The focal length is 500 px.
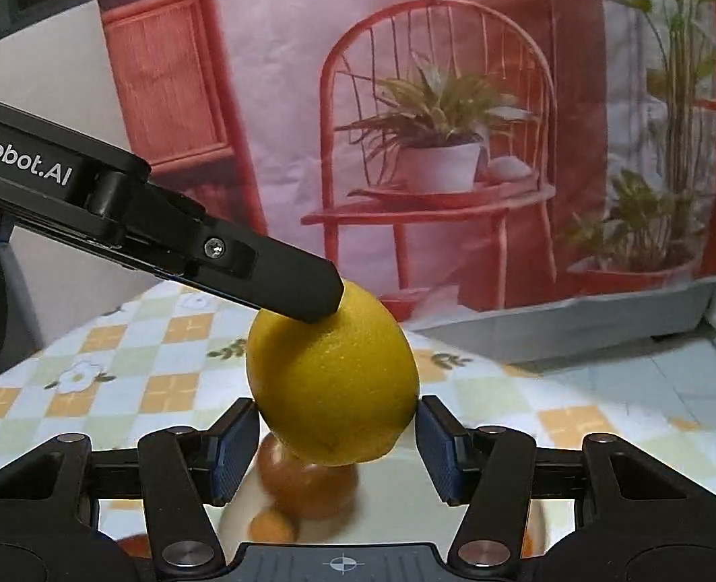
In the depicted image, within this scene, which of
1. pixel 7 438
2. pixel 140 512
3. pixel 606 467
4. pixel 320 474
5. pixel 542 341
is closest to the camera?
pixel 606 467

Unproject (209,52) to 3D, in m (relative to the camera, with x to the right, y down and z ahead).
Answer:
(-0.236, -0.385, 0.721)

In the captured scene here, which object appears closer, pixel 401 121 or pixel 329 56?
pixel 329 56

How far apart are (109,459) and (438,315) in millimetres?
924

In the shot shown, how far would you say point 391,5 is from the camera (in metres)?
0.701

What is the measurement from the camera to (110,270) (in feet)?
4.007

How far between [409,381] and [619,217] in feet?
3.029

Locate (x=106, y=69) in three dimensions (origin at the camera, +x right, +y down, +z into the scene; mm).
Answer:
(-579, -515, 978)

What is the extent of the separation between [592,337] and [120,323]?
963 mm

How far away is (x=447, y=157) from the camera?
832 millimetres

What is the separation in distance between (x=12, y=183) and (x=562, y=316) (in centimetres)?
106.8

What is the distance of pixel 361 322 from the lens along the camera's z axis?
0.452 feet

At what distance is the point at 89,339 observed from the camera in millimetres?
534

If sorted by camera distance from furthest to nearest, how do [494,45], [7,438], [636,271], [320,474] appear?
[636,271]
[494,45]
[7,438]
[320,474]

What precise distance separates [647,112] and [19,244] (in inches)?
61.10

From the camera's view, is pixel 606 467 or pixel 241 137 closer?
pixel 606 467

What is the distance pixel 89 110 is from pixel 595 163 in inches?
43.84

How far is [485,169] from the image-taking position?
0.845 metres

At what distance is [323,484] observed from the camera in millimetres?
272

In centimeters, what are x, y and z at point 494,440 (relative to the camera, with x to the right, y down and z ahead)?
(2.9, 3.1, 10.0)

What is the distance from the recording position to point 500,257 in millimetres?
930

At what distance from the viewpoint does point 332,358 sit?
13.2cm

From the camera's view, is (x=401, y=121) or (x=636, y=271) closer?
(x=401, y=121)
